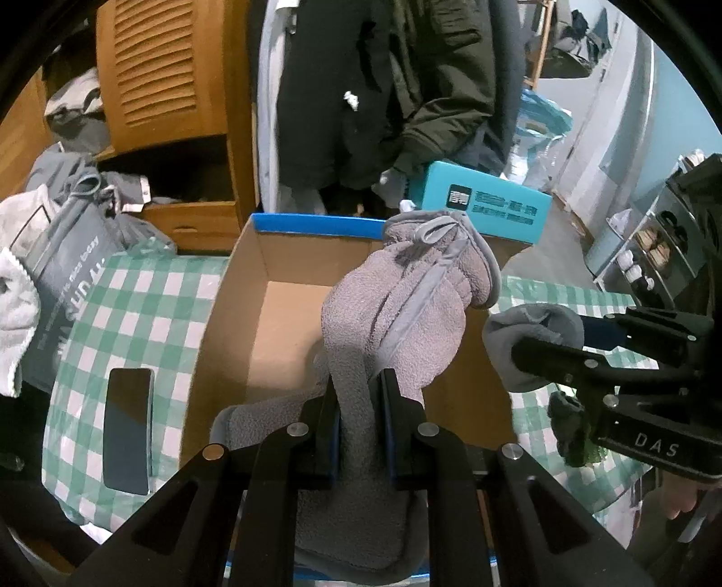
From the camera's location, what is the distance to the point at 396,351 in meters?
0.125

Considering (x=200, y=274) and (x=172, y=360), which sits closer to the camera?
(x=172, y=360)

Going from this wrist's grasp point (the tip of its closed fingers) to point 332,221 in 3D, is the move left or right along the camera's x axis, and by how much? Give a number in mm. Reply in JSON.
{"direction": "left", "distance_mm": 27}

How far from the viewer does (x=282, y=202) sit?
65.5 cm

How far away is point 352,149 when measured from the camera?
0.497m

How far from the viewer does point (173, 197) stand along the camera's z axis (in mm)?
731

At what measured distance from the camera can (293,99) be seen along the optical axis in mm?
398

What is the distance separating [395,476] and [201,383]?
0.552ft

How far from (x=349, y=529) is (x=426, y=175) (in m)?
0.545

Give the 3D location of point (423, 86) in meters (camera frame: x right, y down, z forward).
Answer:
(0.140, -0.473, 0.453)

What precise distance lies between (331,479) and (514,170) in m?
0.686

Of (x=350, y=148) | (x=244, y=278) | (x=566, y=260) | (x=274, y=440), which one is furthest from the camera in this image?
(x=566, y=260)

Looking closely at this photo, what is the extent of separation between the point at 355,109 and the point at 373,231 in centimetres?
35.5

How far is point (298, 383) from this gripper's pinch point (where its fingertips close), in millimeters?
173

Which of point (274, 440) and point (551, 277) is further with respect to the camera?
point (551, 277)

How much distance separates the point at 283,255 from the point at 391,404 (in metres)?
0.254

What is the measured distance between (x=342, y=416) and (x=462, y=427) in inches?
7.28

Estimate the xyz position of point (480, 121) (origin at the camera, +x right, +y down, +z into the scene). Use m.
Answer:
(0.229, -0.345, 0.403)

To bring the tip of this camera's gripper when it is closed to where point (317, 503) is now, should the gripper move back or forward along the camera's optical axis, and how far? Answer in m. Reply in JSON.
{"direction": "back", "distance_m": 0.048}

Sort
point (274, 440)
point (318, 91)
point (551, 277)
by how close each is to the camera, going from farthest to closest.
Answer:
point (551, 277)
point (318, 91)
point (274, 440)

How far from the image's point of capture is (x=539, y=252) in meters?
1.109

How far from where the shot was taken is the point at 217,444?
7.1cm

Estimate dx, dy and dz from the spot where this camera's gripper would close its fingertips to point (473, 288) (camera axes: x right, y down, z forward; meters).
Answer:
(0.064, -0.044, 0.016)

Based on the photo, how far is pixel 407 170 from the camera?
488 mm

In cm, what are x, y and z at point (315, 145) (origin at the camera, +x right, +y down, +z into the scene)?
(-8.5, -30.4, 46.3)

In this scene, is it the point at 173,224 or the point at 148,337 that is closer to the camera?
the point at 148,337

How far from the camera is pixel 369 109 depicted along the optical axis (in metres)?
0.443
